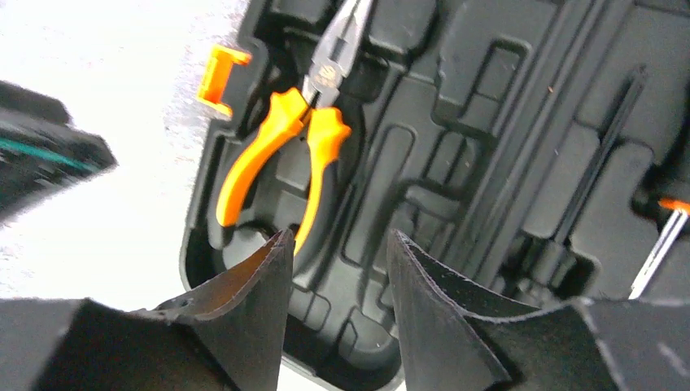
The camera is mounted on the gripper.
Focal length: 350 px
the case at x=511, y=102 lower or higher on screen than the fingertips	higher
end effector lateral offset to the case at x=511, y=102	right: 0.07 m
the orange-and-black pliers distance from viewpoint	0.17 m
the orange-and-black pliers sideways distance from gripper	left: 0.02 m
